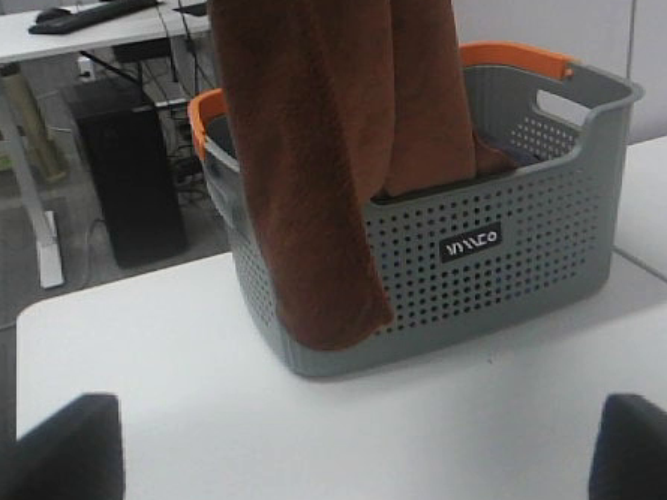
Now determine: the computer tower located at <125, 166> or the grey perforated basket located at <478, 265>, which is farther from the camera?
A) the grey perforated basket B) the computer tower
B)
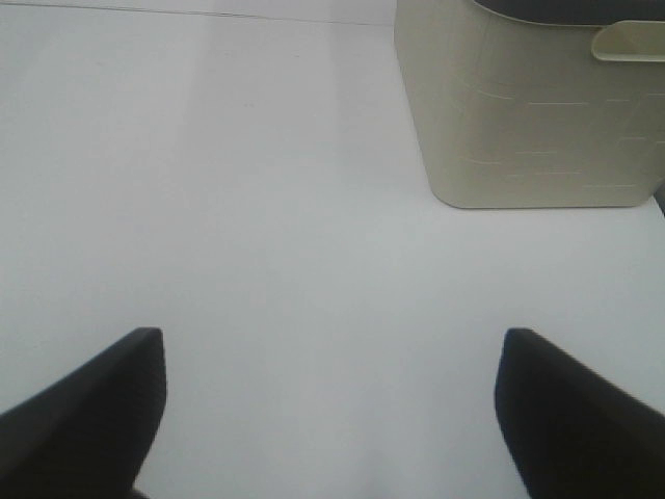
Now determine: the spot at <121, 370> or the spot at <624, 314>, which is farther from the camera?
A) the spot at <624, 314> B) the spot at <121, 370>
A)
